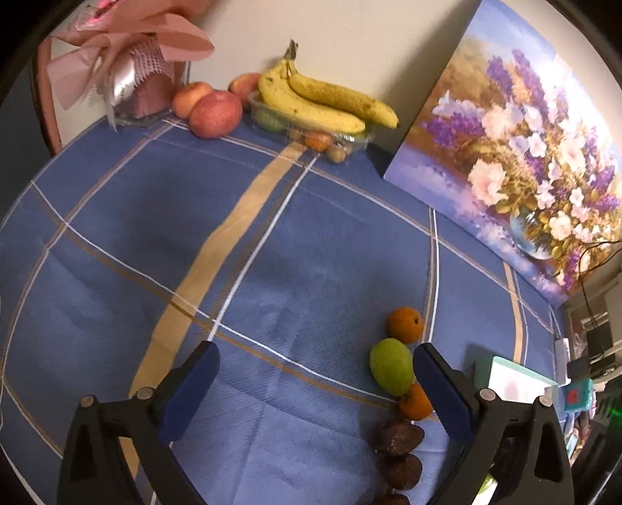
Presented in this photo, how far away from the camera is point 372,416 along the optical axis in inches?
7.01

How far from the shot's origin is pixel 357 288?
23.0cm

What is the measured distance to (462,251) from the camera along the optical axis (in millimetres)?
314

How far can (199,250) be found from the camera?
0.657ft

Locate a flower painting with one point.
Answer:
[525, 155]

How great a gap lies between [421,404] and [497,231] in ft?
1.10

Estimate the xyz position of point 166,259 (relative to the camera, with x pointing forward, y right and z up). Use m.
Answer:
(0.186, -0.134, 0.012)

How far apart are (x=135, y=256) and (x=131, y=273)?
18 millimetres

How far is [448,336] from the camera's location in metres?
0.24

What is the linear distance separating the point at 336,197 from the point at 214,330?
0.670ft

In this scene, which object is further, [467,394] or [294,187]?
[294,187]

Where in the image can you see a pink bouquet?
(132, 70)

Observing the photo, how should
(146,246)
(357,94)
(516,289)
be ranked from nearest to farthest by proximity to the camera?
(146,246) → (357,94) → (516,289)

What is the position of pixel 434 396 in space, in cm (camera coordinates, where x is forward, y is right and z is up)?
(8.2, 5.1, -5.2)

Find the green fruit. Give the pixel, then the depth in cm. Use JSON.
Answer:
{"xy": [391, 371], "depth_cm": 17.4}

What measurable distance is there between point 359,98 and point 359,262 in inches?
9.14

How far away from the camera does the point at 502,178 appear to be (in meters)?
0.27

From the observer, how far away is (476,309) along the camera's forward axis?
0.885 ft

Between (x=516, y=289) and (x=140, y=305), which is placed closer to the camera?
(x=140, y=305)

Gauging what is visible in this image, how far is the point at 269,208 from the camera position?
243mm
